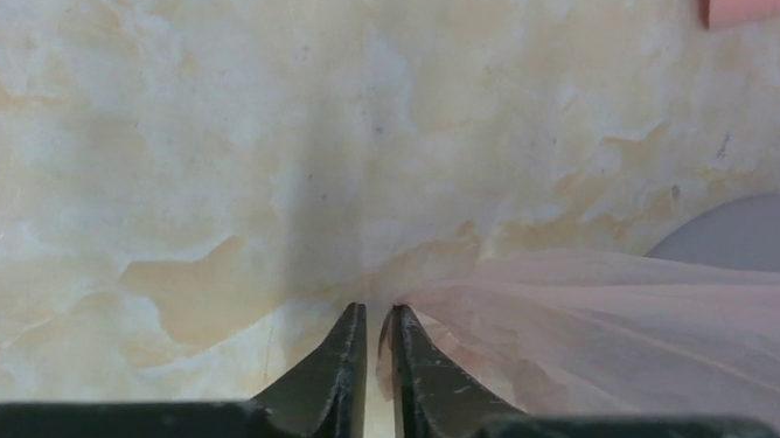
In this photo, the way the trash bin at [774, 233] must go, left or right, to reach the trash bag at [634, 312] is left.
The answer for where the trash bag at [634, 312] is vertically in the image relative to the trash bin at [774, 233] is down.
